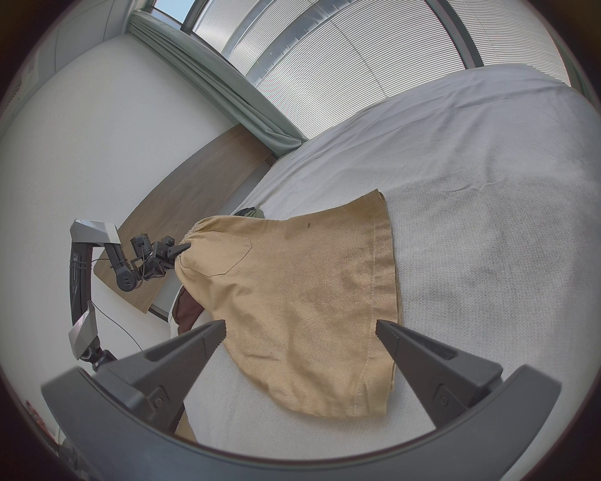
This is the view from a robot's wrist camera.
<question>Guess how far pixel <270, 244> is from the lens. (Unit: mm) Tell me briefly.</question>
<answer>About 313 millimeters from the camera.</answer>
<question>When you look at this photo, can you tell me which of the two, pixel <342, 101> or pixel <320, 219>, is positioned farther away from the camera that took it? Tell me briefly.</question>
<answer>Probably pixel <342, 101>.</answer>
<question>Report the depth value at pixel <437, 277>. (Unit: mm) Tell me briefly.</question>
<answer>Close to 110 millimeters.</answer>
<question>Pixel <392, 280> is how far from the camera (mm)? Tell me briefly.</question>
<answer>Somewhere near 138 millimeters.</answer>
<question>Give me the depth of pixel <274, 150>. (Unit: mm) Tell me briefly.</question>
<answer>1231 millimeters.</answer>
